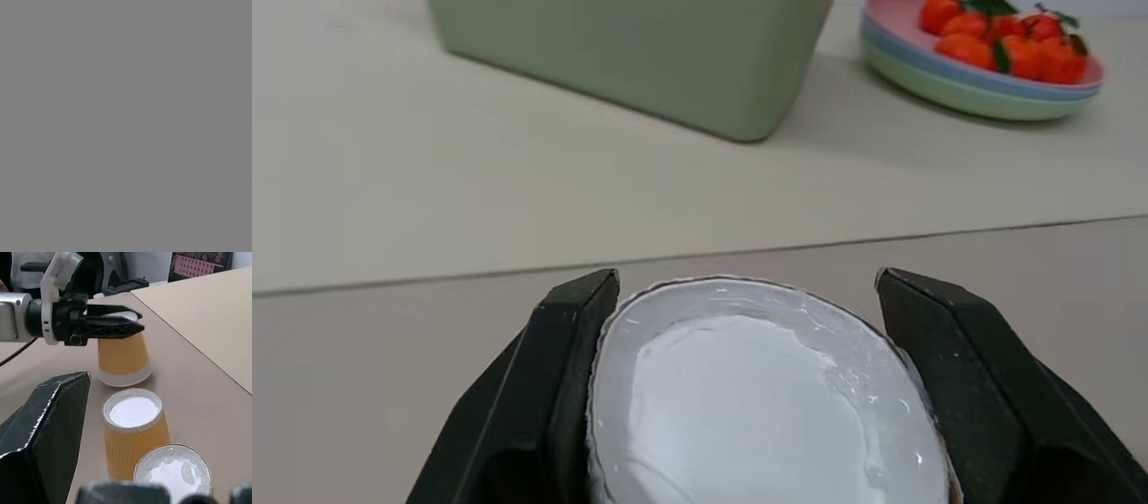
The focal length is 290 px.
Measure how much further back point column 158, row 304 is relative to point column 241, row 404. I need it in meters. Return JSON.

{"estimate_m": 0.323}

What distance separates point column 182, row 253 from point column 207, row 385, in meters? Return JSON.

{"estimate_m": 0.911}

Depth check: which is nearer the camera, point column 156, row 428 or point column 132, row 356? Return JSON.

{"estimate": "point column 156, row 428"}

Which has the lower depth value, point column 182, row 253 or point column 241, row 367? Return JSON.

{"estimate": "point column 241, row 367"}

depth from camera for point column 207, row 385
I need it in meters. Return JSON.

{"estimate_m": 0.401}

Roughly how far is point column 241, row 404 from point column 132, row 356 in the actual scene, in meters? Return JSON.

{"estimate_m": 0.156}

